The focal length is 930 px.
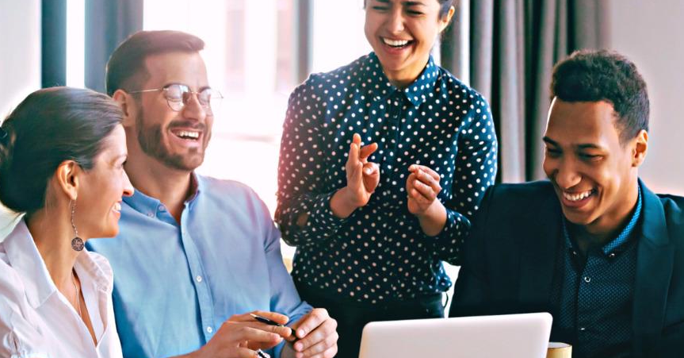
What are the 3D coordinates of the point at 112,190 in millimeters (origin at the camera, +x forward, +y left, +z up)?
(1638, 406, -21)

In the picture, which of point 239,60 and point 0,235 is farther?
point 239,60

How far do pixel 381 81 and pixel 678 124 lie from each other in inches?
79.6

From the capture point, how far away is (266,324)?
5.46ft

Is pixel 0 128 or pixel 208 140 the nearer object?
pixel 0 128

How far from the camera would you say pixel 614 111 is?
1.97 metres

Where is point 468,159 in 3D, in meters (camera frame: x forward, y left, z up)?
(2.34, -0.32, 0.05)

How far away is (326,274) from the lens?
2.33 meters

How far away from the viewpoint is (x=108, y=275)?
1726mm

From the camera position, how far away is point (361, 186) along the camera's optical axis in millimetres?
2092

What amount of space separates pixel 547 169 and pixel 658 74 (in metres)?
2.15

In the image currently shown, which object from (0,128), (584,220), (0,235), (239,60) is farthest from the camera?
(239,60)

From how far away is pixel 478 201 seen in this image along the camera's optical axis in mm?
2357

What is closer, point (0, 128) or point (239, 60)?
point (0, 128)

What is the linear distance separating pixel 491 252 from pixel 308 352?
555 millimetres

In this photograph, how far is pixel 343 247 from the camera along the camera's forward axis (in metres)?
2.31

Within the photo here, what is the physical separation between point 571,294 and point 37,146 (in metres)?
1.11

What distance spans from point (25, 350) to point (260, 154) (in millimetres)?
2218

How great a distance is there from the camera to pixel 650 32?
12.8ft

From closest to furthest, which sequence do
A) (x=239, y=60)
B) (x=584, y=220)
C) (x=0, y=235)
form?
1. (x=584, y=220)
2. (x=0, y=235)
3. (x=239, y=60)

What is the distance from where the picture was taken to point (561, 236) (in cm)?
203

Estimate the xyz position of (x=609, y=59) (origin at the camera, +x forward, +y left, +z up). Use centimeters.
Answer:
(203, -58, 26)

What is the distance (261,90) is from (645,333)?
6.56 ft
